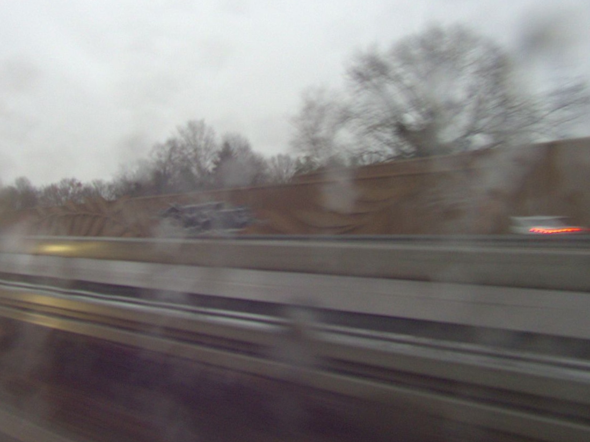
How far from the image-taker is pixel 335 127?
155 feet

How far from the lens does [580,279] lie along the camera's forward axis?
2663 mm

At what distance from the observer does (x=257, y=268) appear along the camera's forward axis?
11.8 ft

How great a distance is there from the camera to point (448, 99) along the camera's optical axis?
36.0 m

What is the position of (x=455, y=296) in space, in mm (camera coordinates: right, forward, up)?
(813, 2962, -380)

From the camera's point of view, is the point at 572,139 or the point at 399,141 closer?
the point at 572,139

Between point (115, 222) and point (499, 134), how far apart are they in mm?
25712

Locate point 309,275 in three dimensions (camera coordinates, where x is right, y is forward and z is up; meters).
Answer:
(0.08, 3.37, -0.33)

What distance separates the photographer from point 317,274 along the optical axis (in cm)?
333

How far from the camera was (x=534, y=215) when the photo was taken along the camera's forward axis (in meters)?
2.83

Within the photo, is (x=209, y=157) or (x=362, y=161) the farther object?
(x=209, y=157)

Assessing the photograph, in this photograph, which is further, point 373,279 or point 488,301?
point 373,279

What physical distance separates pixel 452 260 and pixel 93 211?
1134 inches

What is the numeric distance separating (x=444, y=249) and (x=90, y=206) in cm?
2911

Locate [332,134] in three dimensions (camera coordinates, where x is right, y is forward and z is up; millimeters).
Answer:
(3058, 47674, 7309)

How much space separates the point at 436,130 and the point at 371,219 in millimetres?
21428

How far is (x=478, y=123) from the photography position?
41.5 meters

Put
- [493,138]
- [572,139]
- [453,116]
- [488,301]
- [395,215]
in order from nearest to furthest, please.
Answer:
[488,301] < [395,215] < [572,139] < [453,116] < [493,138]

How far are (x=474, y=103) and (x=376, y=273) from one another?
137 ft

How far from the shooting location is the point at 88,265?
4.62 meters

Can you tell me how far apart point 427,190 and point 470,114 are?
24.1 metres

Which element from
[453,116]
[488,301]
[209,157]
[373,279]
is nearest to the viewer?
[488,301]

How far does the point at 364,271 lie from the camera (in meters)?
3.17
